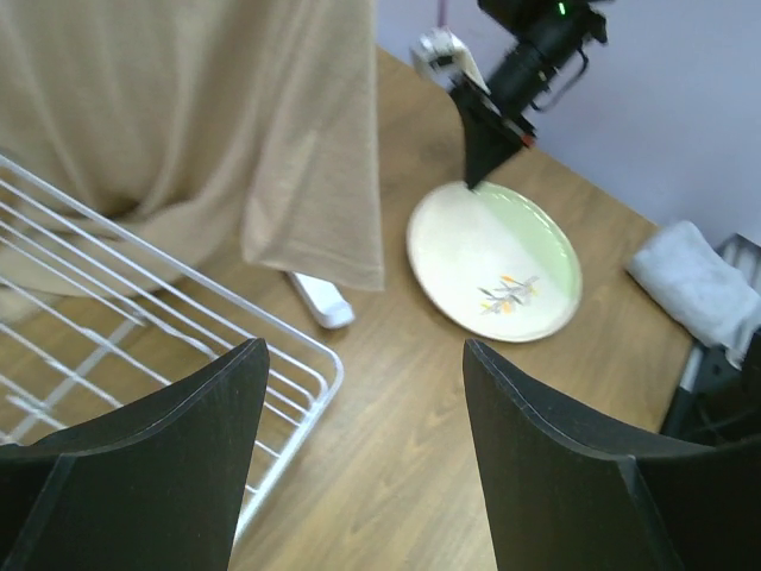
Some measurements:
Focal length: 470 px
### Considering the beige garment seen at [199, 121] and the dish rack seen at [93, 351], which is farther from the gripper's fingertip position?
the dish rack

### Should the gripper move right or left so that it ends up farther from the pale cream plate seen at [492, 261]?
left

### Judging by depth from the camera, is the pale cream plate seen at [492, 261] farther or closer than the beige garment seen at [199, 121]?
farther

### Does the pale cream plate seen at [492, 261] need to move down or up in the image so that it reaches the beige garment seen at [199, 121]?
up

